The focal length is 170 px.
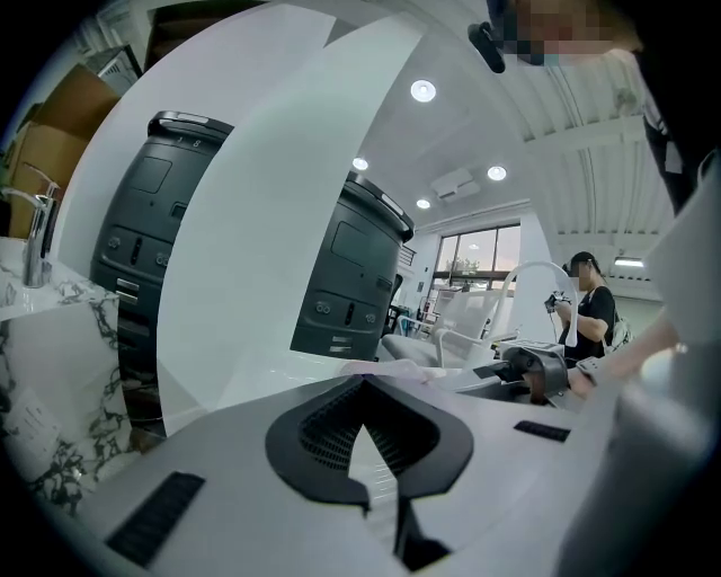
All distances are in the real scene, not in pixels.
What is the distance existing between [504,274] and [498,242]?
1.230m

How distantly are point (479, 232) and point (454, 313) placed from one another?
248.75 inches

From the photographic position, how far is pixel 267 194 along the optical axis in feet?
0.671

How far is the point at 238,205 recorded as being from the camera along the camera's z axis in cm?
18.9

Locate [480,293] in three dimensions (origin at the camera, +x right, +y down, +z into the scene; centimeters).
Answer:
(79.0, 1.0, 98.4)

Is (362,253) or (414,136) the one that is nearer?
(362,253)

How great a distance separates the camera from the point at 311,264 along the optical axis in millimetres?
248

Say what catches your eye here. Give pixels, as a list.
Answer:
- person (585, 299)

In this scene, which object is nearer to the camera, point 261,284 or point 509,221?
point 261,284

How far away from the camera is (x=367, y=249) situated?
0.664m

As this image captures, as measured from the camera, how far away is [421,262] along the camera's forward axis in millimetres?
6966

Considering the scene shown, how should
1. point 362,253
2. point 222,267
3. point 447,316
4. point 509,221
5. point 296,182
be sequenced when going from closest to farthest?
point 222,267
point 296,182
point 362,253
point 447,316
point 509,221

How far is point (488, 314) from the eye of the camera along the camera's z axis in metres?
0.800

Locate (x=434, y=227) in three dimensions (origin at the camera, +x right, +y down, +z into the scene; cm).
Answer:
(306.5, -271.1, 648.7)

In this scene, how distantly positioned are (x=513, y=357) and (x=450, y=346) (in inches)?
37.19

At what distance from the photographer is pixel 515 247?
4155mm

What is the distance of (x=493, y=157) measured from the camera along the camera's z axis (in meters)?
3.229

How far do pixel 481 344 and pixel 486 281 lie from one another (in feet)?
19.568
